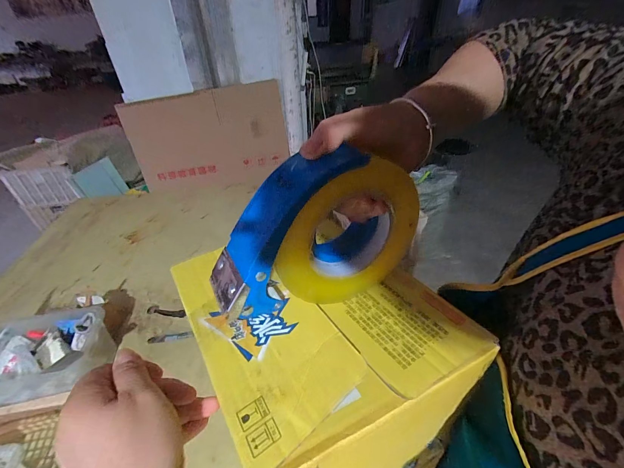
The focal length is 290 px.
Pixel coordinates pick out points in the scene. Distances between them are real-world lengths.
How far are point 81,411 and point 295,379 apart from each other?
0.135m

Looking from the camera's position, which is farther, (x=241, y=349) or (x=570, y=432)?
(x=241, y=349)

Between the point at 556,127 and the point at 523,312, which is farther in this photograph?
the point at 556,127

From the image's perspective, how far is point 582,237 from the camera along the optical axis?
224mm

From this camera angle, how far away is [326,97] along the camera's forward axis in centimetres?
222.3

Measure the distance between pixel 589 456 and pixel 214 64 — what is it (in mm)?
2278

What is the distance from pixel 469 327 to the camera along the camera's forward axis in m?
0.250

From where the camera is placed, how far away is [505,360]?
0.766ft

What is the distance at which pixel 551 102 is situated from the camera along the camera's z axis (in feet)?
0.919

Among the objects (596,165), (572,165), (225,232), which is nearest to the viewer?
(596,165)

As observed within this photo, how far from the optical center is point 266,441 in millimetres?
187

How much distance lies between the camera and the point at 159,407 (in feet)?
0.627

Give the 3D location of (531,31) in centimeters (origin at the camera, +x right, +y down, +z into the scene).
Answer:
(23.6, -21.8, 31.4)

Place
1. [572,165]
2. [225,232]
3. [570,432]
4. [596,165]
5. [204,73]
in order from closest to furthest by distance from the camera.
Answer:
[570,432]
[596,165]
[572,165]
[225,232]
[204,73]

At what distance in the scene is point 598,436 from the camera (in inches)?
6.21

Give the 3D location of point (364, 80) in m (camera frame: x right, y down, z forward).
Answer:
(0.423, -1.232, 2.348)

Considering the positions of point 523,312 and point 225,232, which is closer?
point 523,312

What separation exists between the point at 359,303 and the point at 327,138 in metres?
0.157

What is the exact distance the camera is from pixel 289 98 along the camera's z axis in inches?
75.01

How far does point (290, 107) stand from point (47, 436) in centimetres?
188.8

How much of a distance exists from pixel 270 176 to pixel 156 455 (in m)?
0.198

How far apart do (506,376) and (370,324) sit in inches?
4.30

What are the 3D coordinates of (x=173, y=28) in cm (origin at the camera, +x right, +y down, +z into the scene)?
(-80.2, -119.3, 170.0)
